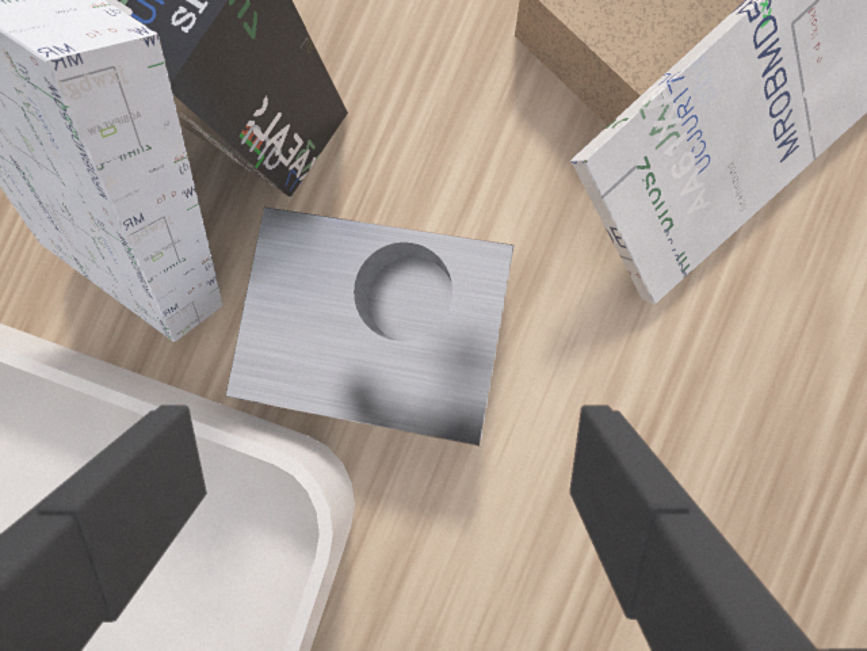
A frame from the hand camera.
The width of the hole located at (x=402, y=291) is 4.3 centimetres.
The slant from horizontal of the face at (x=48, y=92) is 54 deg.
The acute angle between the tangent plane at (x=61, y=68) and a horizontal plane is 90 deg.
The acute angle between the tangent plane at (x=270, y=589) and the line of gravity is 90 deg.
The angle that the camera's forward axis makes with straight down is 6 deg.
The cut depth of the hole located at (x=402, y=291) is 2.7 centimetres.
